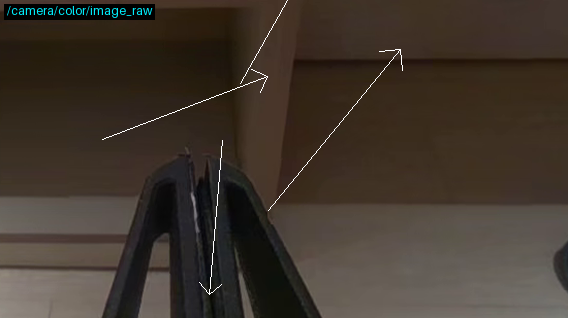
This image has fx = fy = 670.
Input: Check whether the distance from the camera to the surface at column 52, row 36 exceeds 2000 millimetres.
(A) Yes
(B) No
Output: (B)
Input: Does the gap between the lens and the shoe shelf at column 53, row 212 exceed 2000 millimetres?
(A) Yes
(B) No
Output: (B)
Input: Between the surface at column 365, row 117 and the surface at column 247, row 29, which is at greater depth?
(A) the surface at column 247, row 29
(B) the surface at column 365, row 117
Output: (B)
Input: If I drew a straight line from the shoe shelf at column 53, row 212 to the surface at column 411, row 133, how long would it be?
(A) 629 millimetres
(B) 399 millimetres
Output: (A)
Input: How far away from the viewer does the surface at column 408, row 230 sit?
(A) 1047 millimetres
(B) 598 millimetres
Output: (A)
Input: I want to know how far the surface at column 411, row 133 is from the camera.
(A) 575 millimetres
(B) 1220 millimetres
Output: (B)
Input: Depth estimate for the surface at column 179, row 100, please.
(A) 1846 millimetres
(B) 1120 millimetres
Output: (B)
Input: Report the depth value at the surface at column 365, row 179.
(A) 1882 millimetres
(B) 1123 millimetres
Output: (B)
